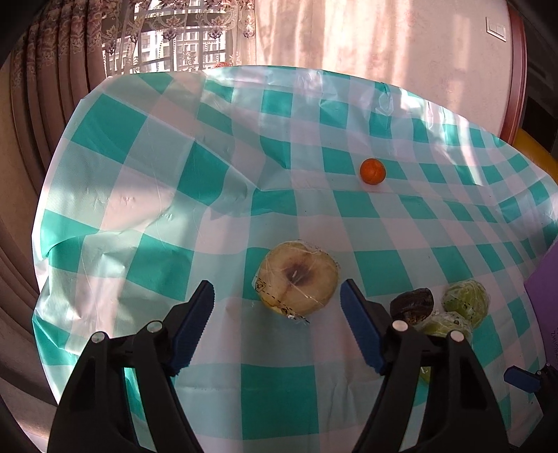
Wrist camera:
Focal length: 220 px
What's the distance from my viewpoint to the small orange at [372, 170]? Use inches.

11.9in

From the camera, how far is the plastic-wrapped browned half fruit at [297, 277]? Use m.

0.157m

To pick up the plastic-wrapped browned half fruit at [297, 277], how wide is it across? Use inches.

2.4in

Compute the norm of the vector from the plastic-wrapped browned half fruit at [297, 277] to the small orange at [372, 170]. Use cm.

23.4cm

